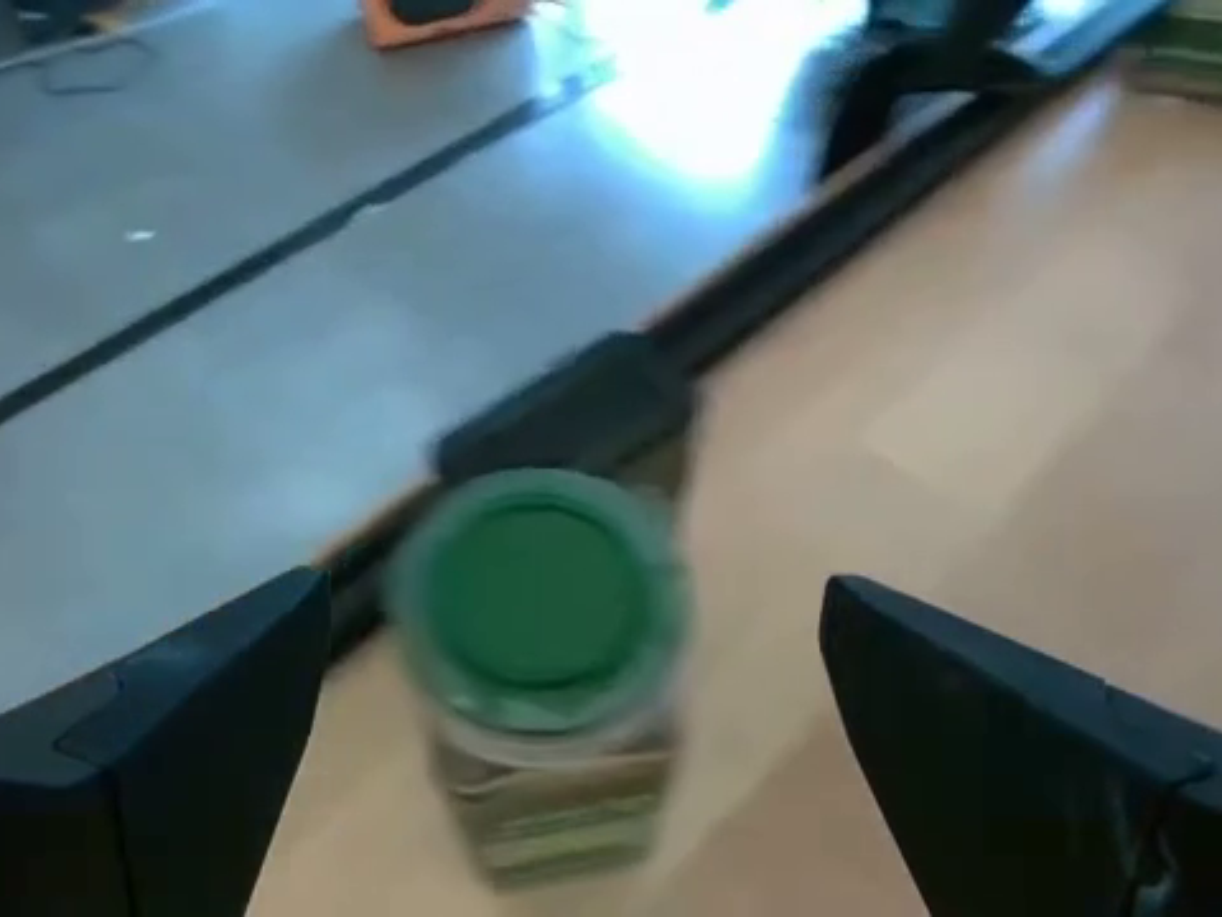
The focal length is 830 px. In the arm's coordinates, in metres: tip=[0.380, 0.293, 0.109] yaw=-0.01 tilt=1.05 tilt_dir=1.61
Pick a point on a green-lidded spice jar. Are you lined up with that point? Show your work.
Green-lidded spice jar: at (533, 638)
Going straight down, the gripper lands at: (579, 650)
Offset right in the picture: about -0.007 m
Offset up in the picture: about 0.002 m
Picture right, in the arm's axes = (cos(yaw), sin(yaw)) = (cos(-0.01), sin(-0.01)) = (1.000, -0.010)
Picture up, in the arm's axes = (-sin(yaw), cos(yaw)) = (0.010, 1.000)
Move = offset right * picture right + offset up * picture up = -0.007 * (1.000, -0.010) + 0.002 * (0.010, 1.000) = (-0.007, 0.002) m
New position = tip + move = (0.380, 0.293) + (-0.007, 0.002) = (0.373, 0.295) m
Distance to move = sqrt((-0.007)^2 + 0.002^2) = 0.007 m
Lined up (within 0.02 m)? 0.007 < 0.02, so yes
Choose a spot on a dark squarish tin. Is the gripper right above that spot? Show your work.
Dark squarish tin: at (558, 421)
Going straight down, the gripper lands at: (579, 650)
Offset right in the picture: about -0.002 m
Offset up in the picture: about 0.066 m
Picture right, in the arm's axes = (cos(yaw), sin(yaw)) = (cos(-0.01), sin(-0.01)) = (1.000, -0.010)
Picture up, in the arm's axes = (-sin(yaw), cos(yaw)) = (0.010, 1.000)
Move = offset right * picture right + offset up * picture up = -0.002 * (1.000, -0.010) + 0.066 * (0.010, 1.000) = (-0.001, 0.066) m
New position = tip + move = (0.380, 0.293) + (-0.001, 0.066) = (0.379, 0.359) m
Distance to move = sqrt((-0.001)^2 + 0.066^2) = 0.066 m
Lined up (within 0.02 m)? 0.066 >= 0.02, so no
